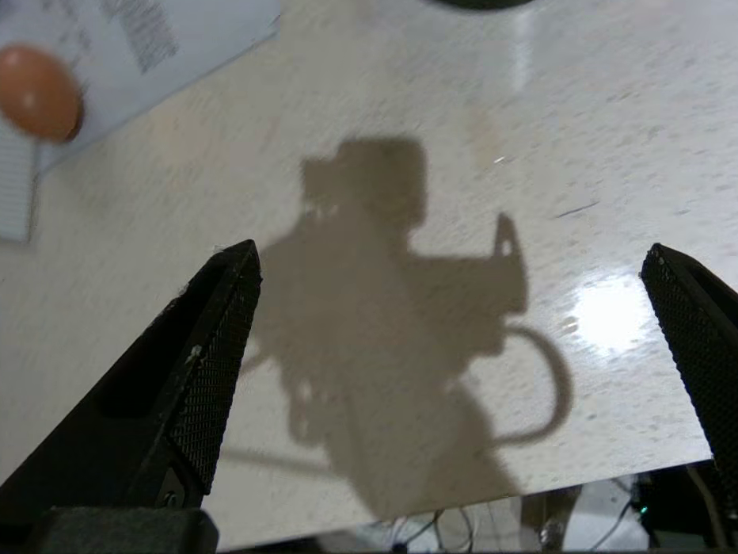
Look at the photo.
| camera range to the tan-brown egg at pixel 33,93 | 325 millimeters |
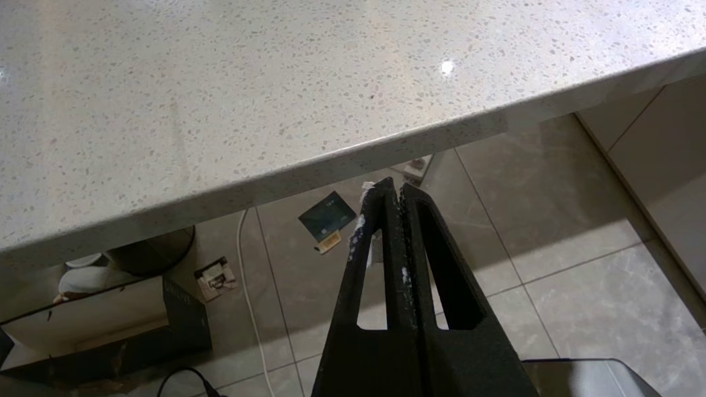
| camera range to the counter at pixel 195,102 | 321 millimeters |
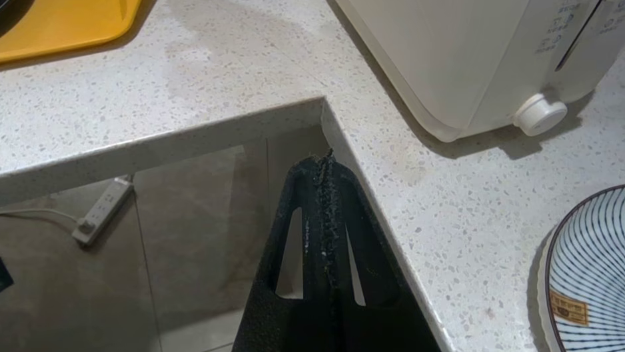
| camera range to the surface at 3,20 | 361 millimeters |
